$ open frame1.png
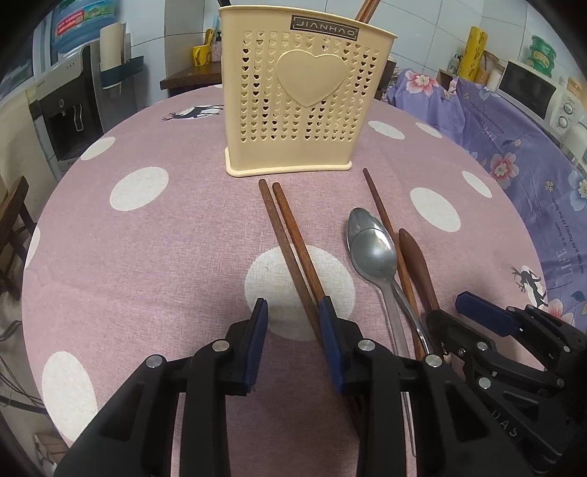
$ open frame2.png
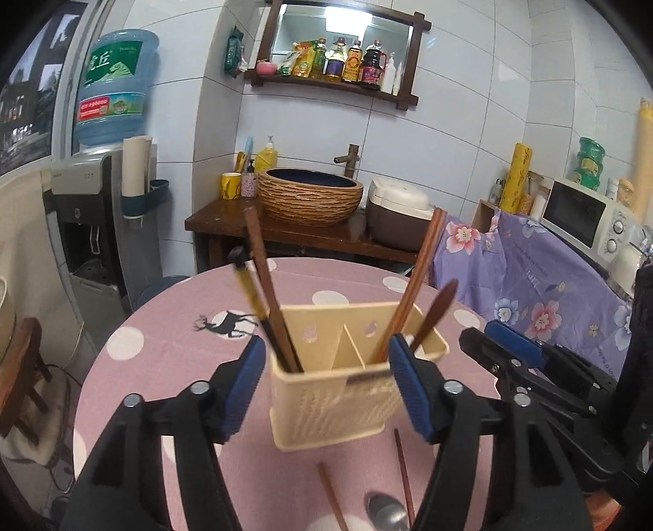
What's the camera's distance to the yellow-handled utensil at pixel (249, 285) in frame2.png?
The camera is 4.9 inches from the yellow-handled utensil at pixel (249, 285) in frame2.png.
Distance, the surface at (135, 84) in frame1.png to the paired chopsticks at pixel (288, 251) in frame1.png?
Roughly 39.6 inches.
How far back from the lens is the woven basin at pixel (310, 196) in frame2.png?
Close to 29.0 inches.
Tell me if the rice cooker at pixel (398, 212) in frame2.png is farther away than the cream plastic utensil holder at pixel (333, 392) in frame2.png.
Yes
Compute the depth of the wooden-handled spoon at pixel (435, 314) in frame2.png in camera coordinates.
About 7.9 inches.
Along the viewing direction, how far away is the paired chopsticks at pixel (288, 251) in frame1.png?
Close to 6.1 inches.
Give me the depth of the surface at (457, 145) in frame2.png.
About 40.1 inches from the camera.
